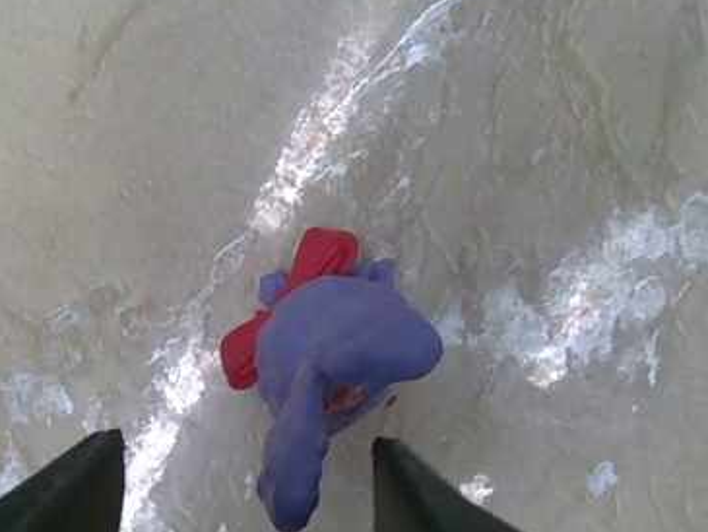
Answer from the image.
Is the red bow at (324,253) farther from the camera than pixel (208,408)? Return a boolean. false
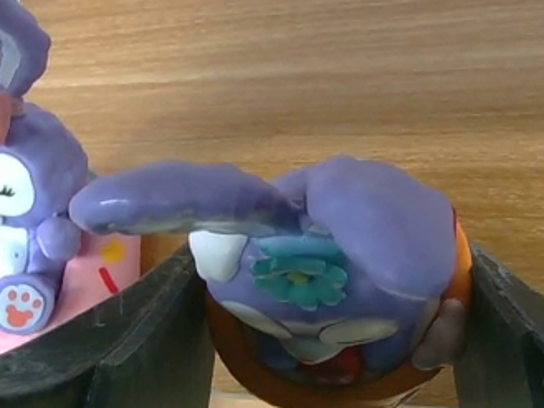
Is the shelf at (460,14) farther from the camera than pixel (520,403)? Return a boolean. true
